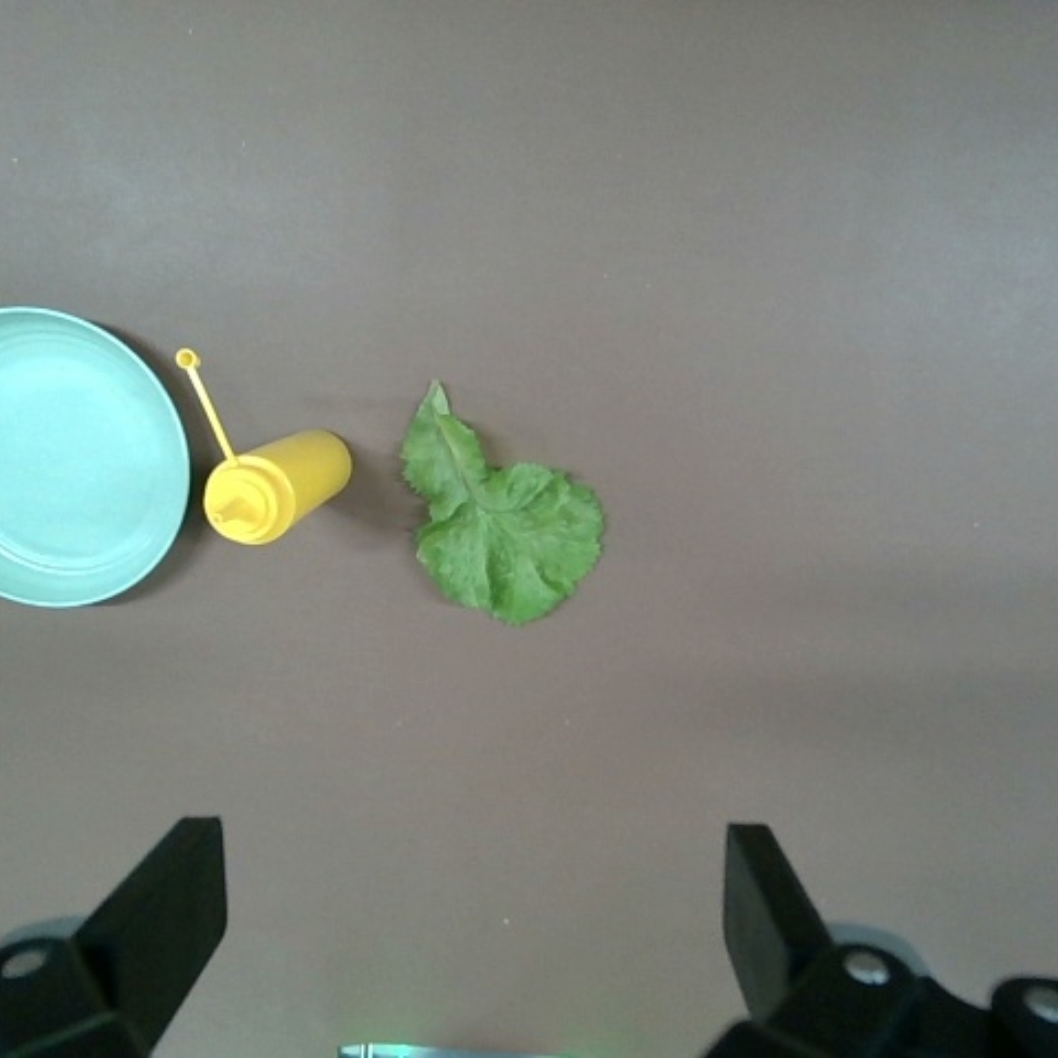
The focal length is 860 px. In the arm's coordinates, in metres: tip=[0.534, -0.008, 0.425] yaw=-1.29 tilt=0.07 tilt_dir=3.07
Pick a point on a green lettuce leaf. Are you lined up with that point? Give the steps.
Green lettuce leaf: at (512, 538)
Spot straight below the gripper: (531, 511)
Gap right in the image ≈ -0.013 m
Gap up in the image ≈ -0.019 m
Image right, in the arm's axes = (cos(yaw), sin(yaw)) = (cos(-1.29), sin(-1.29)) = (0.277, -0.961)
Image up, in the arm's axes = (-sin(yaw), cos(yaw)) = (0.961, 0.277)
Move = gap right × image right + gap up × image up = -0.013 × (0.277, -0.961) + (-0.019) × (0.961, 0.277) = (-0.022, 0.007) m
New position = tip + move = (0.534, -0.008) + (-0.022, 0.007) = (0.512, -0.001) m
Distance to move = √((-0.022)² + 0.007²) = 0.023 m
Lined up (within 0.02 m)? 0.023 ≥ 0.02, so no
